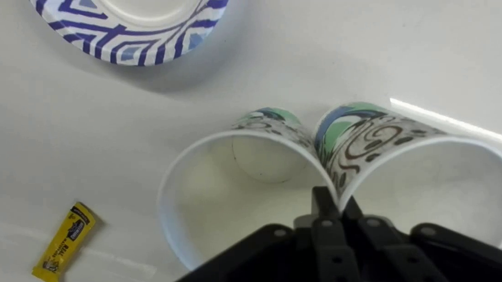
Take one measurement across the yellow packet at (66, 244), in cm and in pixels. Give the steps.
True size ≈ 2.7 cm
Edges: (53, 236), (77, 251)
Size in pixels = √((77 − 53)² + (251 − 236)²) = 28 px
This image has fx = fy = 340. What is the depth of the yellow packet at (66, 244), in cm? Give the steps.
Depth = focal length × true size ÷ size in pixels = 340 × 2.7 ÷ 28 = 32.8 cm
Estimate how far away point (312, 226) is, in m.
0.128
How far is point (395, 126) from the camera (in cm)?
17.4
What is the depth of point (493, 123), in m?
0.260
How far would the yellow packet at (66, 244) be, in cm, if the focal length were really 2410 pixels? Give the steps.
Depth = focal length × true size ÷ size in pixels = 2410 × 2.7 ÷ 28 = 232.4 cm
